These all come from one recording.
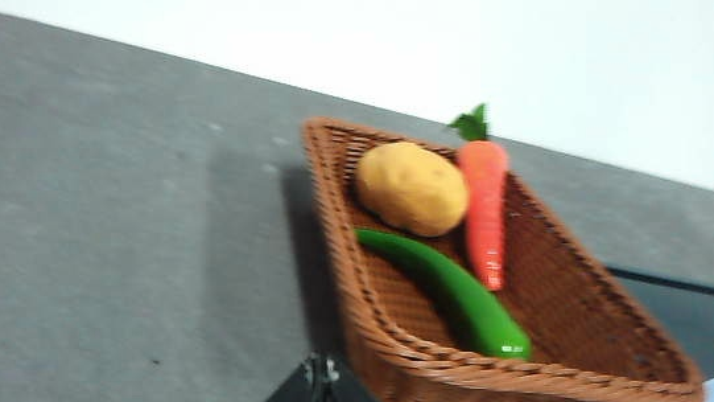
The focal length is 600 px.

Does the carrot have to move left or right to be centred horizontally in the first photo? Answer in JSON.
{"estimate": "left"}
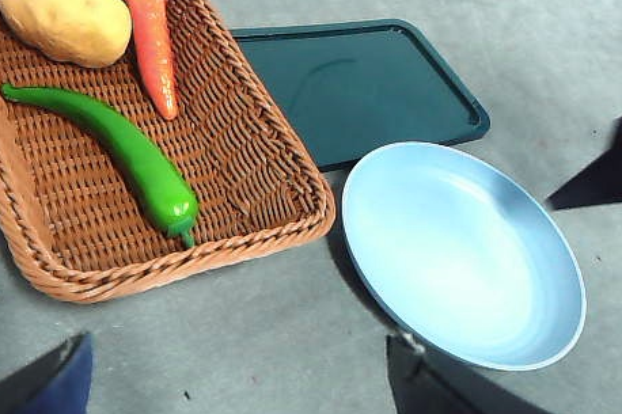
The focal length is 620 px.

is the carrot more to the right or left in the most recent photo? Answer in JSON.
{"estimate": "left"}
